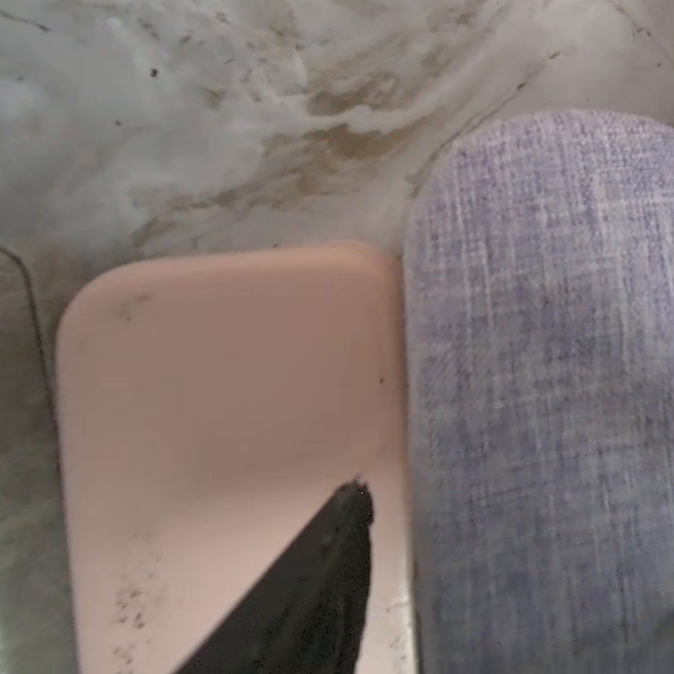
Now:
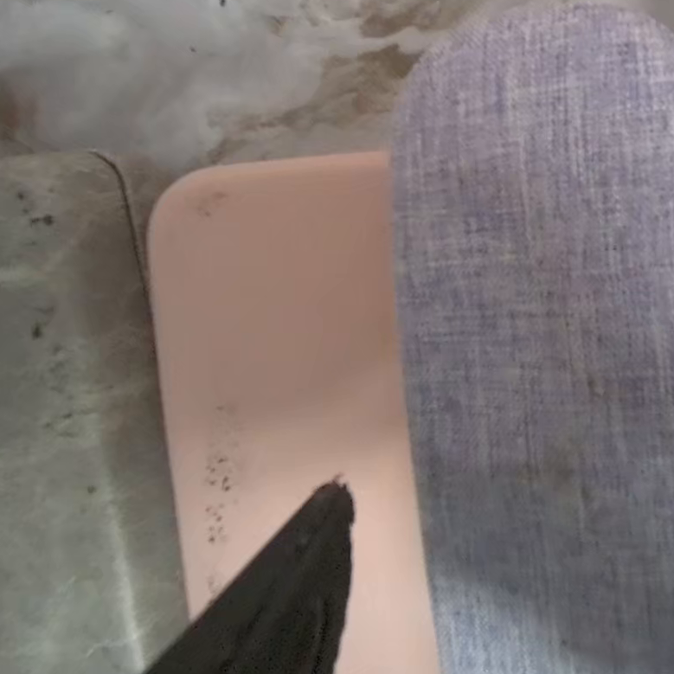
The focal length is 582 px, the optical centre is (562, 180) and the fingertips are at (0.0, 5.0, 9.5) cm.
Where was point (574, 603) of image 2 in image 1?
out of view
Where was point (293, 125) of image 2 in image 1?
[229, 206]
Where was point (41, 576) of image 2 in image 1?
out of view
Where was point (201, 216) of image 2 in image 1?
[122, 321]
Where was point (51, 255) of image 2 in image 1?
out of view
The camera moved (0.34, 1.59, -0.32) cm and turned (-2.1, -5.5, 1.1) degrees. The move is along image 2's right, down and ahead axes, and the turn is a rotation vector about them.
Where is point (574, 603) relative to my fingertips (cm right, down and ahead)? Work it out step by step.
In image 1: out of view, so can't triangulate
Depth ≈ 9.0 cm
Right of the camera ≈ 0.2 cm
Down from the camera ≈ 6.1 cm
Offset = (right, down, depth) - fingertips = (0.2, 6.1, 9.0) - (0.0, 5.0, 9.5) = (0.2, 1.1, -0.5) cm
If I closed now, would that point be between the fingertips? yes
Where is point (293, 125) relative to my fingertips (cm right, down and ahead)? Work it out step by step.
In image 1: (229, 206)
Lens distortion: small, but non-square pixels can throw off triangulation
Depth ≈ 15.7 cm
Right of the camera = (x - centre x) × depth / focal length = (293 - 562) × 15.7 / 582 = -7.3 cm
Down from the camera = (y - centre y) × depth / focal length = (125 - 180) × 15.7 / 582 = -1.5 cm
Offset = (right, down, depth) - fingertips = (-7.3, -1.5, 15.7) - (0.0, 5.0, 9.5) = (-7.3, -6.5, 6.2) cm
If I closed now, would that point be between the fingertips? no
